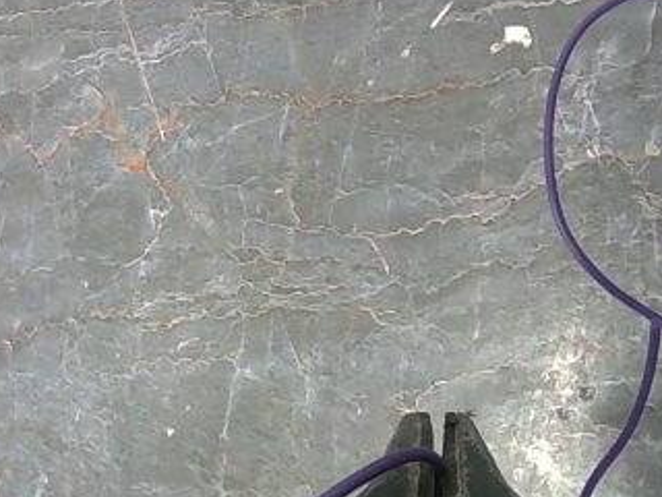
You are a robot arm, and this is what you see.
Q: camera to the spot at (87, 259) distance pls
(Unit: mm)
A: Its depth is about 288 mm.
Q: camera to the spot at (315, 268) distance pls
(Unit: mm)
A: Its depth is about 229 mm.
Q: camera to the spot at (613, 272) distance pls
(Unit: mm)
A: Its depth is about 178 mm.
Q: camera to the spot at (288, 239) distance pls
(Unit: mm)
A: Its depth is about 236 mm.
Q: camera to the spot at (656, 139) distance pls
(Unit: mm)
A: Its depth is about 176 mm.
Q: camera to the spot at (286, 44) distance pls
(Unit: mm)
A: Its depth is about 245 mm.
